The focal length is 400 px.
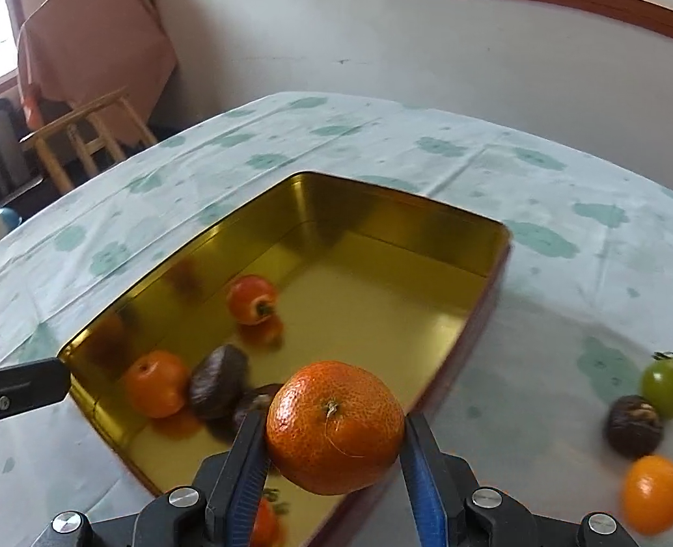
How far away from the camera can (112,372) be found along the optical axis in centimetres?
21.3

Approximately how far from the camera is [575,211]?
1.086ft

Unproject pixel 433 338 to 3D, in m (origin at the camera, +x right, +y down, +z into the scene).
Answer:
(0.057, 0.038, 0.229)

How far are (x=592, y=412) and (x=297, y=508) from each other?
0.534 ft

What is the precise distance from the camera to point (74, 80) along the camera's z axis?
153.5 cm

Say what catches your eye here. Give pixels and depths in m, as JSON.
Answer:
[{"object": "gold-lined tin", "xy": [397, 215], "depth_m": 0.281}, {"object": "dark fruit", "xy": [634, 426], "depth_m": 0.148}, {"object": "green tomato", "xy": [667, 386], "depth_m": 0.155}]

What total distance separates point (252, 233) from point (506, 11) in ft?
2.910

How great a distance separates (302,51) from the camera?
126.6 centimetres

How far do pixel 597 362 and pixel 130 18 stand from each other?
240.3cm

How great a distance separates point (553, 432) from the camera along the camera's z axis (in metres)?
0.172

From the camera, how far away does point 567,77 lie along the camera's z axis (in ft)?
2.391

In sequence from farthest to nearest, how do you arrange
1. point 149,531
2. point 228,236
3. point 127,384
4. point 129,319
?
point 228,236, point 129,319, point 127,384, point 149,531

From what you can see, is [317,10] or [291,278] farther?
[317,10]

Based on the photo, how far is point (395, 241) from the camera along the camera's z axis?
294 millimetres

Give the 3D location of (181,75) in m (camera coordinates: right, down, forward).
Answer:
(-0.833, -1.107, 1.897)

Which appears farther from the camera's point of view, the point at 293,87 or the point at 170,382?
the point at 293,87

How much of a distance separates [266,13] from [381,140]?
1.189 m

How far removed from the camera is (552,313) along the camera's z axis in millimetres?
235
